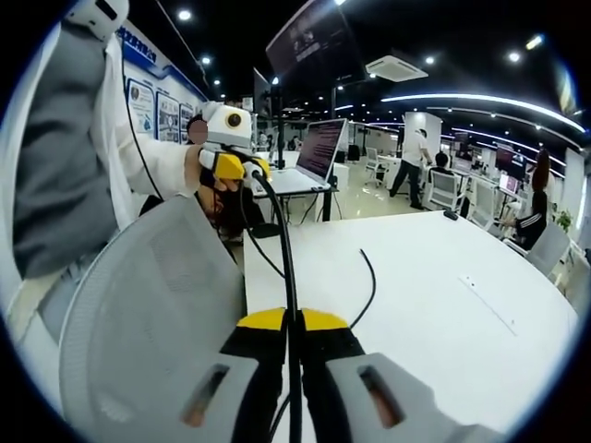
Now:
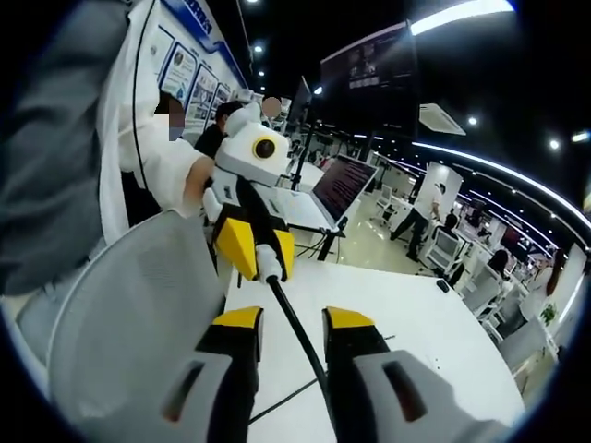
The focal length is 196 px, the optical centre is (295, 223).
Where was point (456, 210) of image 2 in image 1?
[445, 151]
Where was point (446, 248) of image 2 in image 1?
[445, 187]
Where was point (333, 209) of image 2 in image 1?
[319, 169]
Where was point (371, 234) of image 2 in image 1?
[372, 200]
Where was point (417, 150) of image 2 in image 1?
[389, 106]
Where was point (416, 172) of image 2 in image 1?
[395, 127]
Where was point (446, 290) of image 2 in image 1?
[455, 218]
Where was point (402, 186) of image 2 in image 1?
[386, 146]
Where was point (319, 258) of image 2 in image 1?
[323, 220]
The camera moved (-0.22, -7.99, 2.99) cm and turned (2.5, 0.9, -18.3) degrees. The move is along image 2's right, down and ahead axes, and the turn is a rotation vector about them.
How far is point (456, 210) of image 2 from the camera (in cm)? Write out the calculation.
Same point in image 1: (445, 151)
Lens distortion: too large to triangulate
Depth by eye ≈ 453.8 cm
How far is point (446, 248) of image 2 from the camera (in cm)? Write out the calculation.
Same point in image 1: (445, 187)
Lens distortion: too large to triangulate
Depth by eye ≈ 209.2 cm
